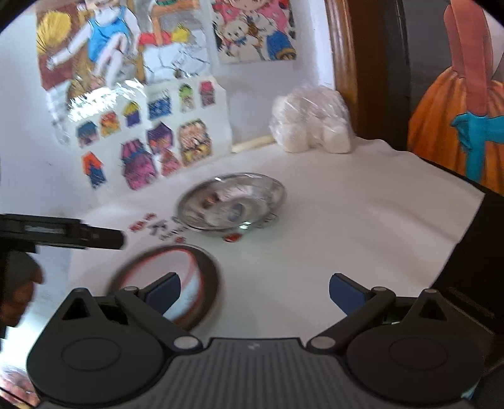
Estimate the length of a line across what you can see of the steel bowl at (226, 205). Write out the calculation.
Real size ≈ 16.3 cm
Edge pixels: (176, 210), (284, 198)
Apparent size = √((284 - 176)² + (210 - 198)²) = 109 px
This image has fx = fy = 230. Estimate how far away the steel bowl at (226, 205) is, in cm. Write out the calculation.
Distance = focal length × real size / apparent size = 230 × 16.3 / 109 = 34.4 cm
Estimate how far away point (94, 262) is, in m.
0.309
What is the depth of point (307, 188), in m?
0.408
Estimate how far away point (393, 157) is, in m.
0.478
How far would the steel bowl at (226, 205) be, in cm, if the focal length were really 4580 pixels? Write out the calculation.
Distance = focal length × real size / apparent size = 4580 × 16.3 / 109 = 684.9 cm
